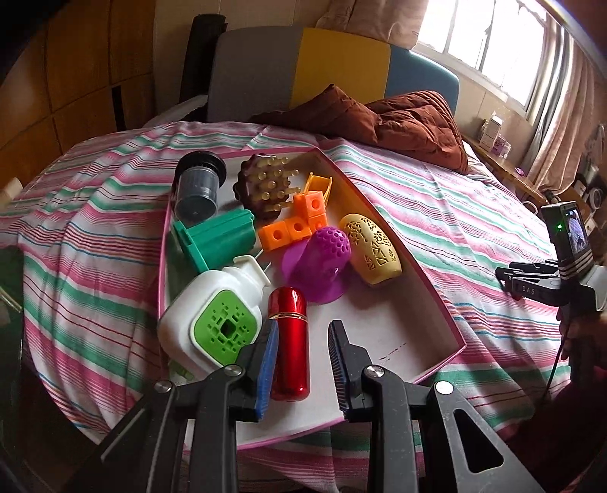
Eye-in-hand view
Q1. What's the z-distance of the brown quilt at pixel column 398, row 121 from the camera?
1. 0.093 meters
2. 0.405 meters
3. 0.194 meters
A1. 2

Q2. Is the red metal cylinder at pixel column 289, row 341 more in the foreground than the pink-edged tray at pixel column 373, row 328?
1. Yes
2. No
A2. 1

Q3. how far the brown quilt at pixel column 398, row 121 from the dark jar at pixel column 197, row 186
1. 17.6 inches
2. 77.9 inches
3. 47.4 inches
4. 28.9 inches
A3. 1

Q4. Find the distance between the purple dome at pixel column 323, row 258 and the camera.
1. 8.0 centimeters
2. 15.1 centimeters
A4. 2

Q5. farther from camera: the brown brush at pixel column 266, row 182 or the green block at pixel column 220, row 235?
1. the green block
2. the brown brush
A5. 2

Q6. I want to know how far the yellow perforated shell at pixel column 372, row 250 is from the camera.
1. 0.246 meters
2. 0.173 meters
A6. 2

